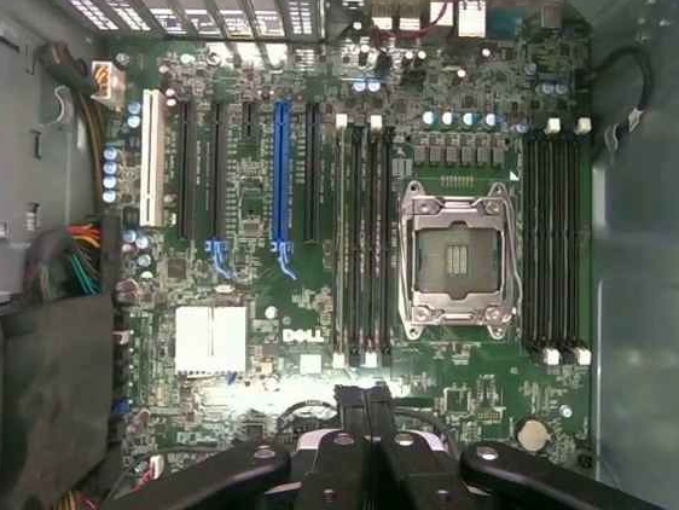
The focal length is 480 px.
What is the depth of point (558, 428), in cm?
31.5
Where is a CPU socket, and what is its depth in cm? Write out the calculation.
Location: (458, 277)
Endpoints: (459, 197), (459, 325)
Span in the image = 325 - 197 = 128 px
Physical span ≈ 8.4 cm
Depth = focal length × physical span / span in the image = 480 × 8.4 / 128 = 31.5 cm
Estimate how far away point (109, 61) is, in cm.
31.4
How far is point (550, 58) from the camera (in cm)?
32.3
